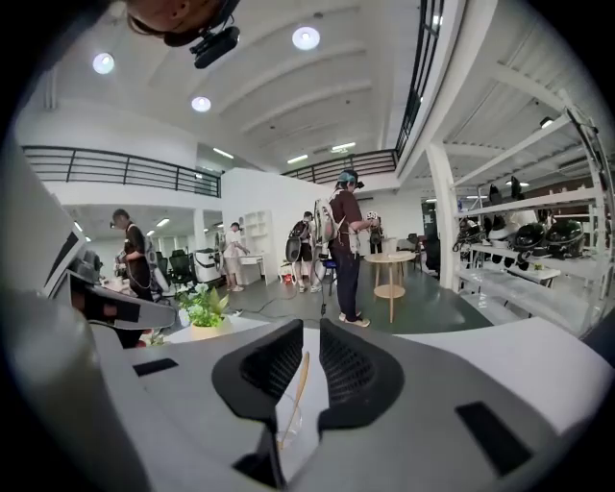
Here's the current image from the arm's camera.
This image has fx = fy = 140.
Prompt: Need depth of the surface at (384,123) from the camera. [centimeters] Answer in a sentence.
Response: The surface at (384,123) has a depth from the camera of 510.6 centimeters.

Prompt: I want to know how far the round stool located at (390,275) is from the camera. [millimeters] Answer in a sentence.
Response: In this image, the depth of the round stool located at (390,275) is roughly 1580 millimeters.

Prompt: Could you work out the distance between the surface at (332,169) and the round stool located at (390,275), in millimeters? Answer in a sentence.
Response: The round stool located at (390,275) lies at a distance from the surface at (332,169) of about 5009 millimeters.

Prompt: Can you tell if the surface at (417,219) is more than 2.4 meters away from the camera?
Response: yes

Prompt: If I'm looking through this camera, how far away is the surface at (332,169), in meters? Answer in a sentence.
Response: The surface at (332,169) lies at roughly 5.275 meters from the camera.

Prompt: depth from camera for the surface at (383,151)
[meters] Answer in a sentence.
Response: The range from the camera to the surface at (383,151) is 4.551 meters.

